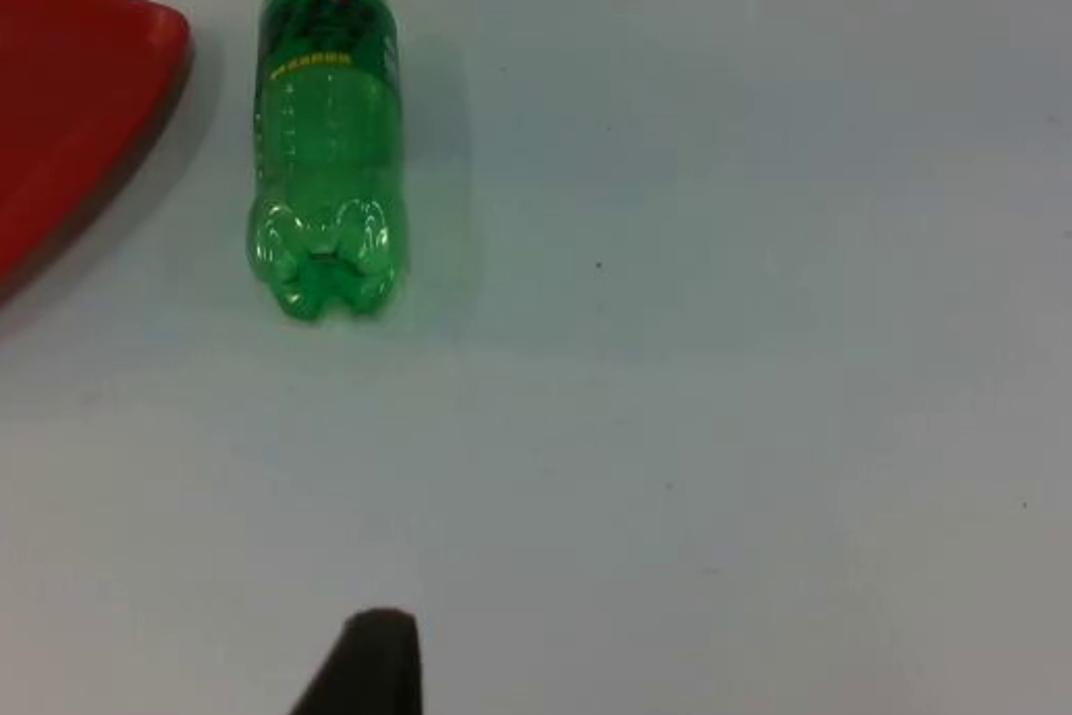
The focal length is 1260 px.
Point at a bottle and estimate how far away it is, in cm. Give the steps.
Location: (327, 210)
Edge pixels: (254, 115), (399, 115)
Size in the image = 399 − 254 = 145 px
Actual size ≈ 6.0 cm
Distance from the camera = focal length × actual size ÷ size in the image = 1260 × 6.0 ÷ 145 = 52.1 cm
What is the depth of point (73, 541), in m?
0.448
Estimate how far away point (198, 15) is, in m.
0.648
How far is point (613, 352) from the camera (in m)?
0.502
